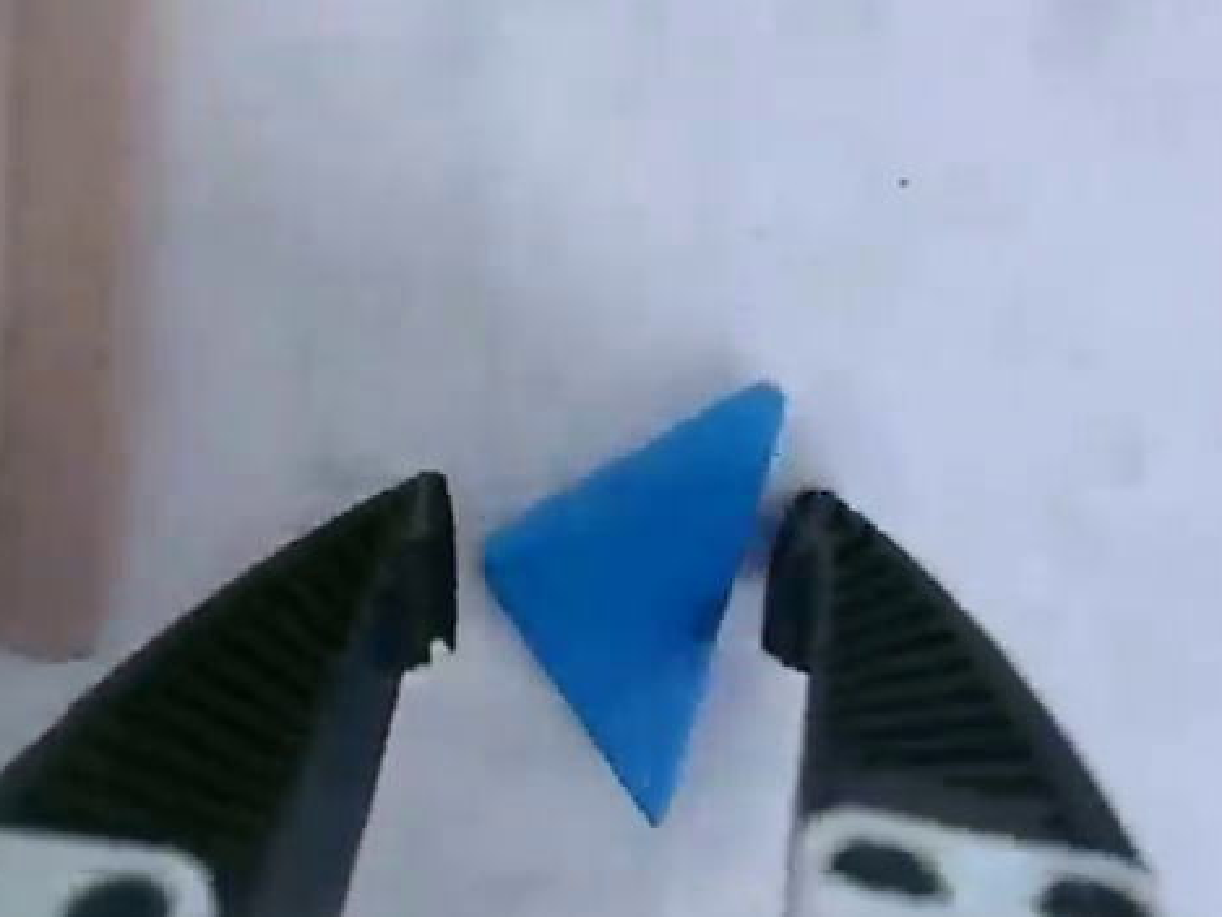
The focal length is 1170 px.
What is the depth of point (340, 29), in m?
0.110
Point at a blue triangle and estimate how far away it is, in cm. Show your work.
Pixel: (642, 577)
Endpoints: (494, 531), (726, 609)
Apparent size = sqrt((726 - 494)^2 + (609 - 531)^2) = 245 px
Actual size: about 2.4 cm
Depth = focal length * actual size / apparent size = 1170 * 2.4 / 245 = 11.5 cm
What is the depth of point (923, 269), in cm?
11.0
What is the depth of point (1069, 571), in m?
0.116
